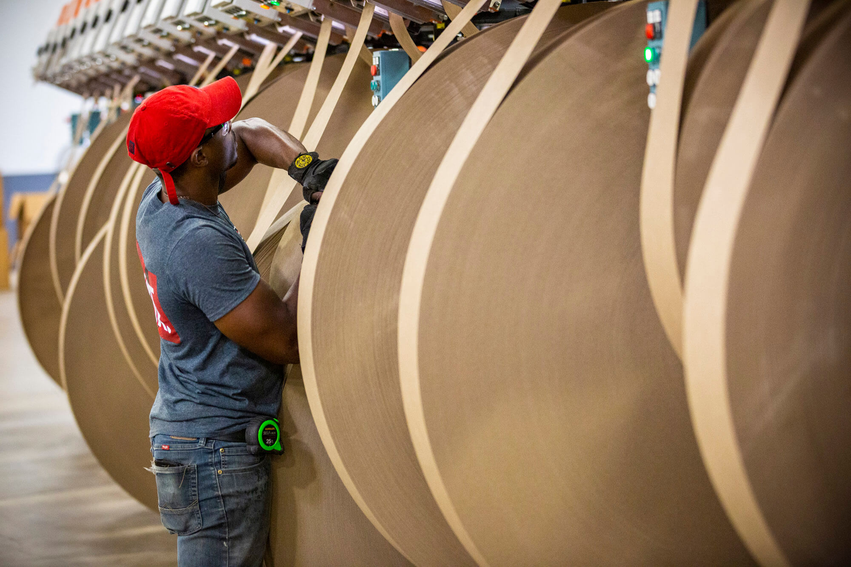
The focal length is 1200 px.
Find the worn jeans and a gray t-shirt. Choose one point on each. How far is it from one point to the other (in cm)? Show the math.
Worn jeans: pixel (213, 500), depth ≈ 269.8 cm
Gray t-shirt: pixel (187, 315), depth ≈ 265.6 cm
Difference across the image ≈ 42.1 cm
Depth difference = 269.8 - 265.6 = 4.2 cm
Straight-line distance = √(difference across the image² + depth difference²) = √(42.1² + 4.2²) = 42.3 cm
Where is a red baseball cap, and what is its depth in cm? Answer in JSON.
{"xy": [178, 124], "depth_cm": 258.8}
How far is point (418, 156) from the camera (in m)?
2.689
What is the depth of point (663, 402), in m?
2.381
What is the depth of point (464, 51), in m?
2.707
